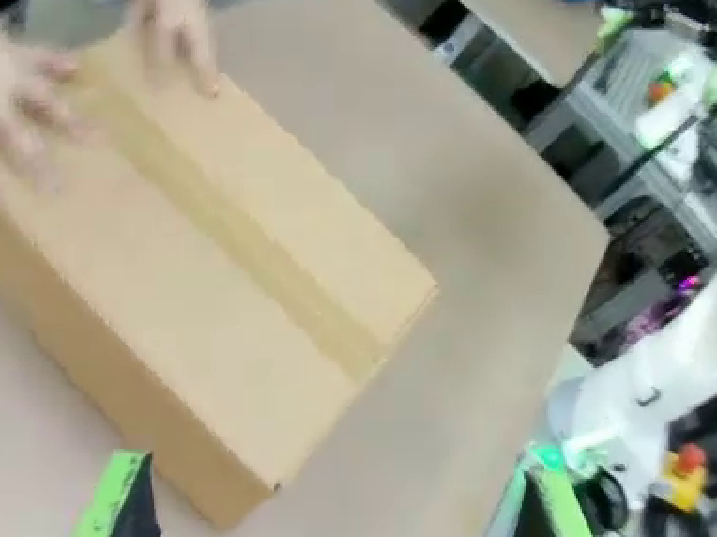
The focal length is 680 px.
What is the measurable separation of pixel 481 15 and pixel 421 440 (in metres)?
1.287

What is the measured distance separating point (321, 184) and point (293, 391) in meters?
0.196

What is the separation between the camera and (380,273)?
1.773 feet

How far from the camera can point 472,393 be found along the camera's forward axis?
665 millimetres

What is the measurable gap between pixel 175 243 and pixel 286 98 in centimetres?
37.9

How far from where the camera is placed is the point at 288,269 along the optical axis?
0.493 m

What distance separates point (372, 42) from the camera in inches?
37.41

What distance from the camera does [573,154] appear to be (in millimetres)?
1829

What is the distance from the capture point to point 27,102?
442 mm

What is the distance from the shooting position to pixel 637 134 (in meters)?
1.655

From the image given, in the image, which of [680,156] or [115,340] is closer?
[115,340]

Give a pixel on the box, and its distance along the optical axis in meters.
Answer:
(194, 280), 0.447 meters

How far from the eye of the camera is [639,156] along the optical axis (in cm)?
160.9

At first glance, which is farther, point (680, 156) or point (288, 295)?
point (680, 156)

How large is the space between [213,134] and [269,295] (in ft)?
0.495

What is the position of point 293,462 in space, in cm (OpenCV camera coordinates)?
(-3.9, 11.9, 40.6)

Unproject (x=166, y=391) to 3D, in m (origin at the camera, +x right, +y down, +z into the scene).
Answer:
(-0.117, 0.075, 0.400)
